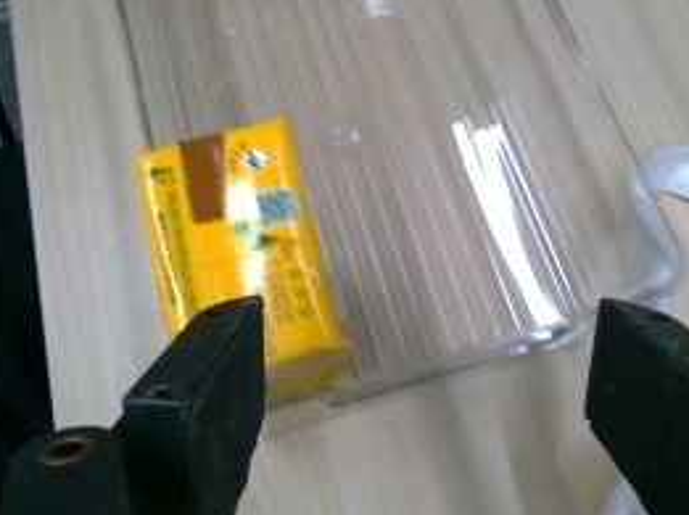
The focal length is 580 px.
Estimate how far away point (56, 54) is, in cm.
28.2
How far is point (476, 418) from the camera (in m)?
0.24
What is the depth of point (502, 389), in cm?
24.3
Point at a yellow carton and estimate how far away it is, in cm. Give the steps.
Position in the image: (236, 260)
Endpoints: (159, 292), (317, 249)
Apparent size = √((317 − 159)² + (292 − 249)²) = 164 px
Physical size ≈ 4.1 cm
Depth = focal length × physical size ÷ apparent size = 580 × 4.1 ÷ 164 = 14.5 cm
